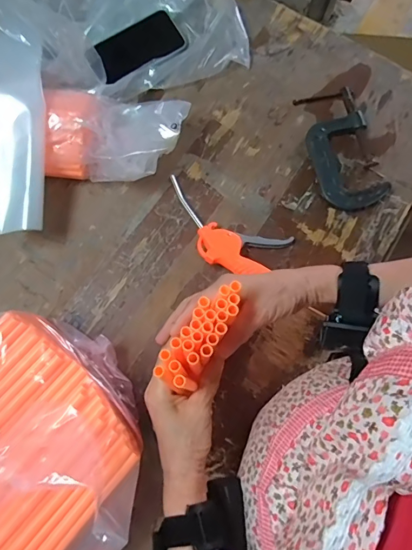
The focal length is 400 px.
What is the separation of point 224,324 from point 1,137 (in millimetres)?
391

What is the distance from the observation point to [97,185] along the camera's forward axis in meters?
0.578

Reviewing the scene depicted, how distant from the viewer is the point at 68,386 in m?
0.388

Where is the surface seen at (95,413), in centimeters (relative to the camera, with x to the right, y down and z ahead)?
(-10.5, 12.9, 37.6)

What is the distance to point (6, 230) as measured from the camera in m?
0.502

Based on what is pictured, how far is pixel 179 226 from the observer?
1.892 feet

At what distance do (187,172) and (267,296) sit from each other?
0.913 feet

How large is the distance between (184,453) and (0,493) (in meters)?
0.158

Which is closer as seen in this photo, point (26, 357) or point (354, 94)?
point (26, 357)

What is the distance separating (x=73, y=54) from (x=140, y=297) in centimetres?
38.3

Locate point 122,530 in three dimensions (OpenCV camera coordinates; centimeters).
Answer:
(-6.8, 20.2, 32.7)

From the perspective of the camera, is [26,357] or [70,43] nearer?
[26,357]

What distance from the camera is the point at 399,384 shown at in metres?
0.246

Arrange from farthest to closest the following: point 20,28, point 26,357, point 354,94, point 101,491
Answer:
point 354,94 → point 20,28 → point 26,357 → point 101,491

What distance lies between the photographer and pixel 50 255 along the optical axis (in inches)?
21.83

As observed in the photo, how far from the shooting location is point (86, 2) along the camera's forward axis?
604mm

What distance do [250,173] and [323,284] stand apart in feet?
0.853

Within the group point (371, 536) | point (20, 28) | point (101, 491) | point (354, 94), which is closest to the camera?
point (371, 536)

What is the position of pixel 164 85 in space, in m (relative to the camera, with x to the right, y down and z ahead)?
(-0.067, -0.302, 0.615)

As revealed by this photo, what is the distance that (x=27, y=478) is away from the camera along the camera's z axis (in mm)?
318

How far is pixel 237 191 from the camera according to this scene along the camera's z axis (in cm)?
59.5

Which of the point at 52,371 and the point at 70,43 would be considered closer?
the point at 52,371

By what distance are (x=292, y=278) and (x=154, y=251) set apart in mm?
228
